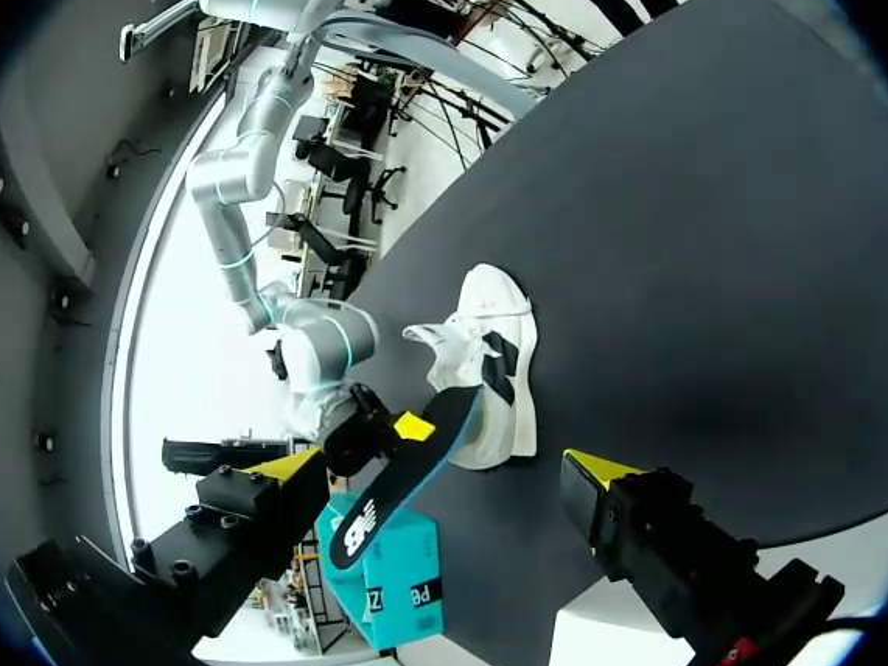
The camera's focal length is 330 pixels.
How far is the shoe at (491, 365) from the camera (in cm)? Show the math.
True size: about 13.9 cm
Opposite edges: (434, 387), (532, 350)
Size in pixels = sqrt((532 - 434)^2 + (387 - 350)^2) = 105 px
Depth = focal length * true size / size in pixels = 330 * 13.9 / 105 = 43.7 cm
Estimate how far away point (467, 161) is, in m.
2.08
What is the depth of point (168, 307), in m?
2.50
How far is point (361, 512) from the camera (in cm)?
28.2
